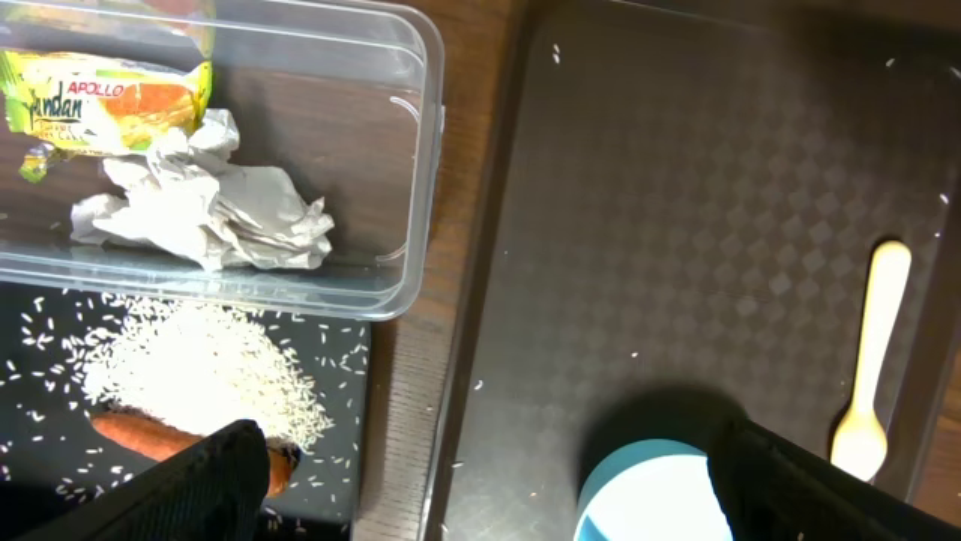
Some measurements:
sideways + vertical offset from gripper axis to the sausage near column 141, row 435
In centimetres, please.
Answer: 21.8 centimetres left and 15.7 centimetres down
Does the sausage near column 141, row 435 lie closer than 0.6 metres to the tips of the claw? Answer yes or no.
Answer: yes
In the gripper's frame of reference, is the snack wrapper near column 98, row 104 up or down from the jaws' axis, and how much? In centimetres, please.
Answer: 3.6 centimetres up
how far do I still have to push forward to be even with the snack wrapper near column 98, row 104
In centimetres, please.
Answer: roughly 22.0 centimetres
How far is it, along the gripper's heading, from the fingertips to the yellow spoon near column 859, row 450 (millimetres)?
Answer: roughly 156 millimetres
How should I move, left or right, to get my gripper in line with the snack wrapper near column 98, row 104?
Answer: left
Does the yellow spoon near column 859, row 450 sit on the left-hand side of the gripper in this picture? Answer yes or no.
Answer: no
